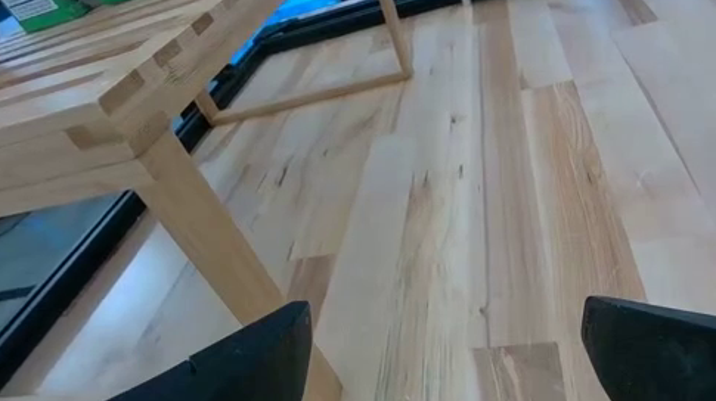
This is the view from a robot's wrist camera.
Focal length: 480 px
[request] Give me the in-plane correction for aiming the gripper at the green box located at (x=40, y=6). In m, please.
[reply] About 0.225 m to the left and 0.090 m up.
[request] If we only count the gripper's forward direction, how far is the green box located at (x=40, y=6) from the fingertips in m?
[reply] 0.213 m.
